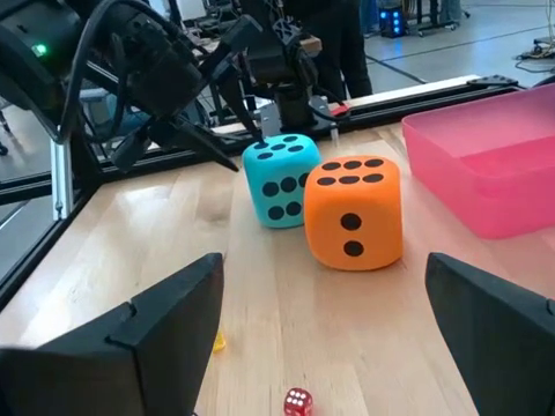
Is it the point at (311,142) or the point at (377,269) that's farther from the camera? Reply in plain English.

Farther: the point at (311,142)

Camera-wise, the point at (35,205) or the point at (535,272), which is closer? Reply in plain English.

Going with the point at (535,272).

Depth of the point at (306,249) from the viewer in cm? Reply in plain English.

The depth is 37 centimeters.

